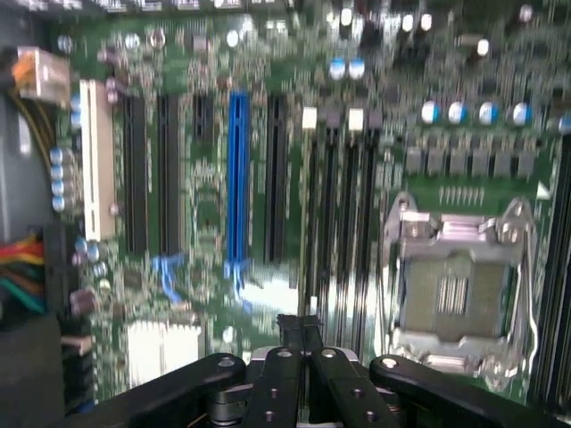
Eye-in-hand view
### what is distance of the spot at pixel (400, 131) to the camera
18.1 cm

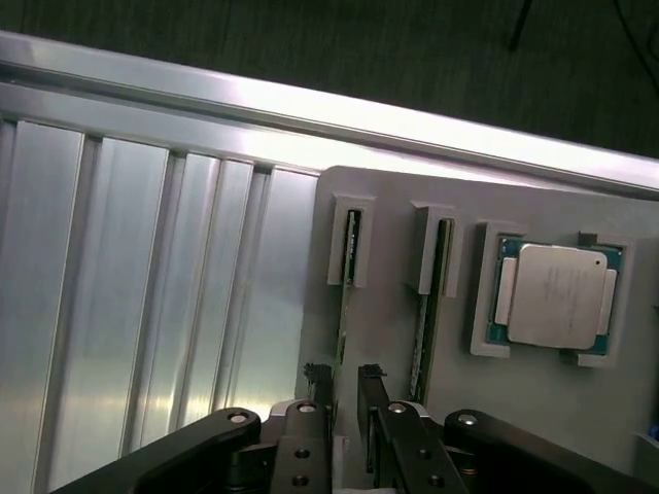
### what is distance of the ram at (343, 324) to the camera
17.0 cm

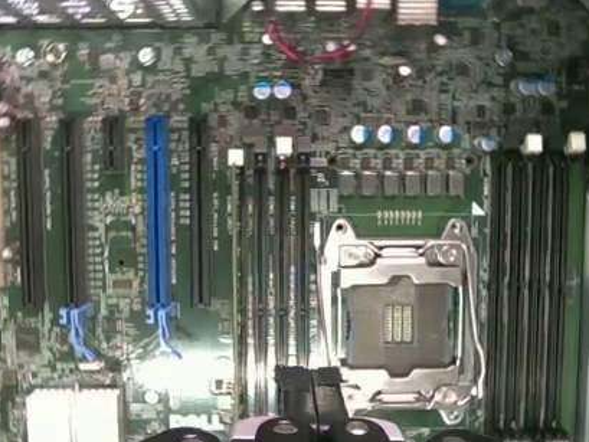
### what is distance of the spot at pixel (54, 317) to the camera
28.0 cm

